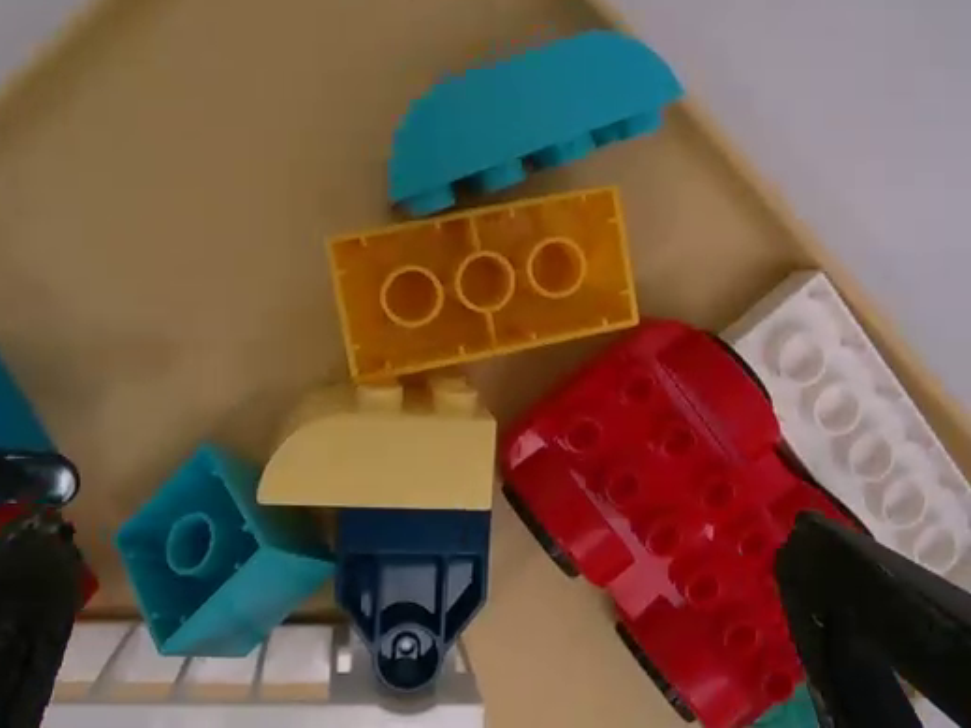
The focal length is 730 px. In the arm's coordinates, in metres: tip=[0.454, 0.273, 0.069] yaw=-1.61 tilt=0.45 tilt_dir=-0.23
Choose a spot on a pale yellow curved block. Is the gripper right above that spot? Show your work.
Pale yellow curved block: at (378, 459)
Going straight down, the gripper lands at: (399, 445)
Gap right in the image: about -0.005 m
Gap up in the image: about -0.003 m
Image right, in the arm's axes = (cos(yaw), sin(yaw)) = (cos(-1.61), sin(-1.61)) = (-0.039, -0.999)
Image up, in the arm's axes = (-sin(yaw), cos(yaw)) = (0.999, -0.039)
Move = gap right * image right + gap up * image up = -0.005 * (-0.039, -0.999) + (-0.003) * (0.999, -0.039) = (-0.003, 0.005) m
New position = tip + move = (0.454, 0.273) + (-0.003, 0.005) = (0.451, 0.278) m
Distance to move = sqrt((-0.003)^2 + 0.005^2) = 0.006 m
Lined up (within 0.02 m)? 0.006 < 0.02, so yes
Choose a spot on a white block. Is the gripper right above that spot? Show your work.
White block: at (863, 429)
Going straight down, the gripper lands at: (399, 445)
Gap right in the image: about 0.117 m
Gap up in the image: about -0.003 m
Image right, in the arm's axes = (cos(yaw), sin(yaw)) = (cos(-1.61), sin(-1.61)) = (-0.039, -0.999)
Image up, in the arm's axes = (-sin(yaw), cos(yaw)) = (0.999, -0.039)
Move = gap right * image right + gap up * image up = 0.117 * (-0.039, -0.999) + (-0.003) * (0.999, -0.039) = (-0.008, -0.117) m
New position = tip + move = (0.454, 0.273) + (-0.008, -0.117) = (0.446, 0.156) m
Distance to move = sqrt((-0.008)^2 + (-0.117)^2) = 0.117 m
Lined up (within 0.02 m)? 0.117 >= 0.02, so no
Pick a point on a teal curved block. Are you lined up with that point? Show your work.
Teal curved block: at (528, 116)
Going straight down, the gripper lands at: (399, 445)
Gap right in the image: about 0.026 m
Gap up in the image: about 0.068 m
Image right, in the arm's axes = (cos(yaw), sin(yaw)) = (cos(-1.61), sin(-1.61)) = (-0.039, -0.999)
Image up, in the arm's axes = (-sin(yaw), cos(yaw)) = (0.999, -0.039)
Move = gap right * image right + gap up * image up = 0.026 * (-0.039, -0.999) + 0.068 * (0.999, -0.039) = (0.067, -0.029) m
New position = tip + move = (0.454, 0.273) + (0.067, -0.029) = (0.521, 0.244) m
Distance to move = sqrt(0.067^2 + (-0.029)^2) = 0.073 m
Lined up (within 0.02 m)? 0.073 >= 0.02, so no
